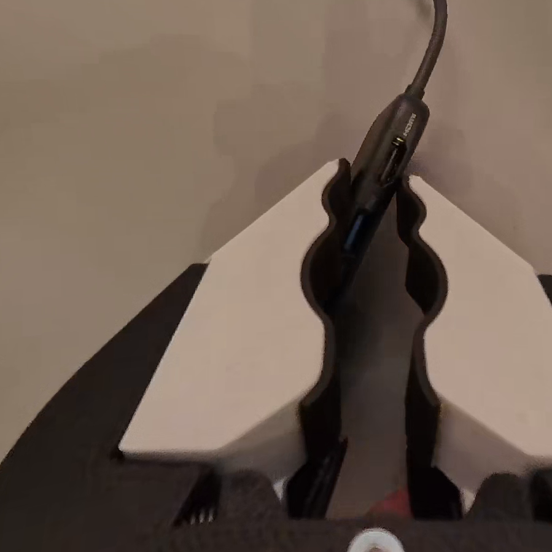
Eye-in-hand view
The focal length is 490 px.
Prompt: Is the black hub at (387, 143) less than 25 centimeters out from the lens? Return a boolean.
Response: True

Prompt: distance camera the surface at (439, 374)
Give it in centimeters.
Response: 7.3 centimeters.

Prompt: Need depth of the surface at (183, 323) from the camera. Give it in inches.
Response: 3.5 inches.

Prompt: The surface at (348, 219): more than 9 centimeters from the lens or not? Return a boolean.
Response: True

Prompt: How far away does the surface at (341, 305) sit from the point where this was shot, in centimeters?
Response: 17.3 centimeters.

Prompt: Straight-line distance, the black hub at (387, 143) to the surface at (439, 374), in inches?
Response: 3.1 inches.

